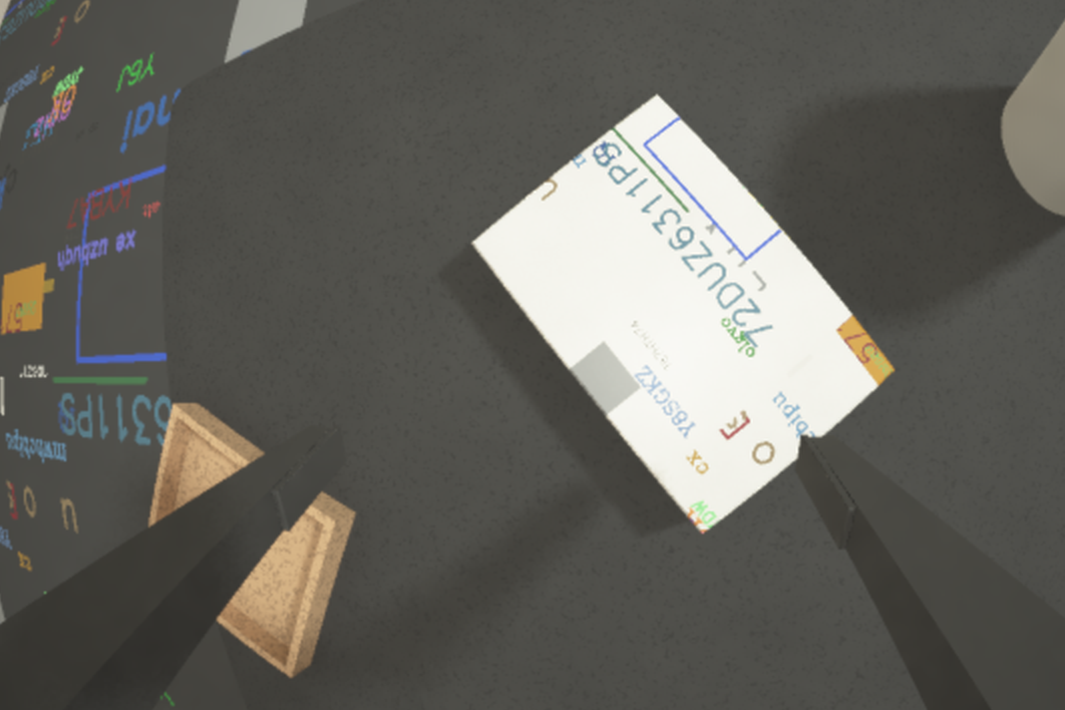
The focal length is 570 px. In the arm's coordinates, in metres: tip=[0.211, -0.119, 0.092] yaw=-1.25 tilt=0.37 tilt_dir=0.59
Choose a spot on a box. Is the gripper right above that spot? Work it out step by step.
Box: pixel (682, 311)
Where the gripper would land: (599, 426)
Error right in the picture ≈ 0.027 m
Error up in the picture ≈ 0.036 m
Picture right, in the arm's axes = (cos(yaw), sin(yaw)) = (cos(-1.25), sin(-1.25)) = (0.315, -0.949)
Picture up, in the arm's axes = (-sin(yaw), cos(yaw)) = (0.949, 0.315)
Move = error right * picture right + error up * picture up = 0.027 * (0.315, -0.949) + 0.036 * (0.949, 0.315) = (0.043, -0.014) m
Target = tip + move = (0.211, -0.119) + (0.043, -0.014) = (0.254, -0.133) m
Distance to move = sqrt(0.043^2 + (-0.014)^2) = 0.045 m
Lined up (within 0.02 m)? 0.045 >= 0.02, so no
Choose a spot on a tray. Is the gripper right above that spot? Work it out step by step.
Tray: pixel (287, 560)
Where the gripper would land: (599, 426)
Error right in the picture ≈ -0.127 m
Error up in the picture ≈ -0.063 m
Picture right, in the arm's axes = (cos(yaw), sin(yaw)) = (cos(-1.25), sin(-1.25)) = (0.315, -0.949)
Picture up, in the arm's axes = (-sin(yaw), cos(yaw)) = (0.949, 0.315)
Move = error right * picture right + error up * picture up = -0.127 * (0.315, -0.949) + (-0.063) * (0.949, 0.315) = (-0.100, 0.101) m
Target = tip + move = (0.211, -0.119) + (-0.100, 0.101) = (0.111, -0.018) m
Distance to move = sqrt((-0.100)^2 + 0.101^2) = 0.142 m
Lined up (within 0.02 m)? 0.142 >= 0.02, so no
